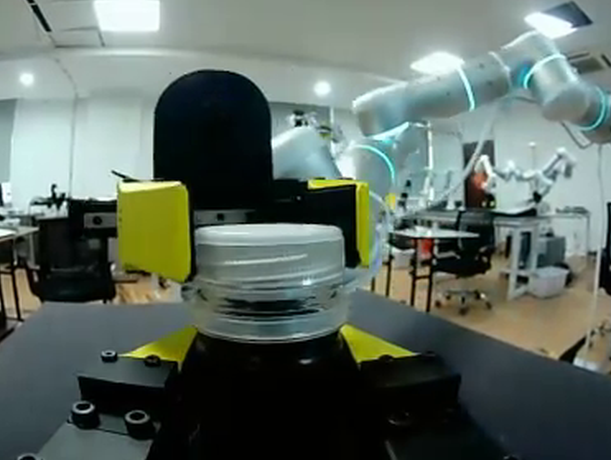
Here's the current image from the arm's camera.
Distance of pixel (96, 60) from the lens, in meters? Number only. 2.277
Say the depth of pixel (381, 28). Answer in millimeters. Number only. 2356
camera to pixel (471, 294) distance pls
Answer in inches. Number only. 130.3
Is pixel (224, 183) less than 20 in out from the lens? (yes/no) yes
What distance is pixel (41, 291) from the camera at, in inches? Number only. 50.6
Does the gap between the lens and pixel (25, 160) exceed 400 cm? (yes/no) no
